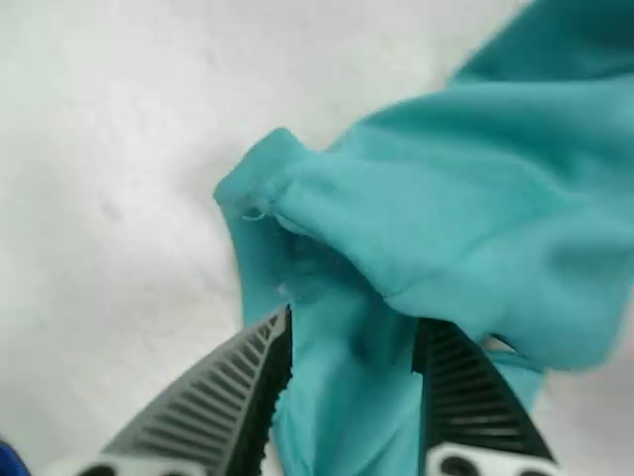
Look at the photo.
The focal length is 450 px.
the surface at <201, 327> distance to camera - 21.2 centimeters
real distance the surface at <35, 356> to the surface at <208, 137> - 14.6 centimeters
the surface at <271, 259> depth from viewpoint - 18.8 centimeters
estimated 3D distance, the surface at <458, 357> to the surface at <271, 259> - 10.1 centimeters
